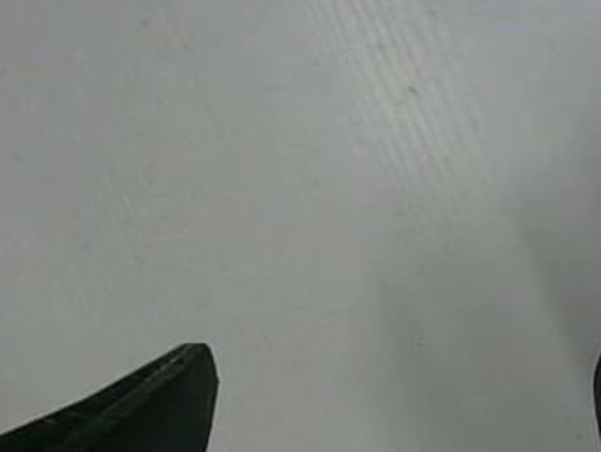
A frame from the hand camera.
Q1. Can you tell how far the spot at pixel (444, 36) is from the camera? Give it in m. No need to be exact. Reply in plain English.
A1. The camera is separated from the spot at pixel (444, 36) by 0.23 metres.

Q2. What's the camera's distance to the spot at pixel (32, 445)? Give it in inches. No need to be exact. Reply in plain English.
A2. The spot at pixel (32, 445) lies at roughly 4 inches from the camera.

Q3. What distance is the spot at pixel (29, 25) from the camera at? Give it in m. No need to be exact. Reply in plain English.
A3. The estimated depth of the spot at pixel (29, 25) from the camera is 0.31 metres.

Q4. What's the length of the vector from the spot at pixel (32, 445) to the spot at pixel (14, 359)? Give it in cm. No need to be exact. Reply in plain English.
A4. Measured in 3D, the distance from the spot at pixel (32, 445) to the spot at pixel (14, 359) is 28 centimetres.

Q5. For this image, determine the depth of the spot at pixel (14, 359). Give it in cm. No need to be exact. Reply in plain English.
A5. The estimated depth of the spot at pixel (14, 359) from the camera is 36 centimetres.

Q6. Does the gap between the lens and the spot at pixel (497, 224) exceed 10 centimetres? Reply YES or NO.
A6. YES

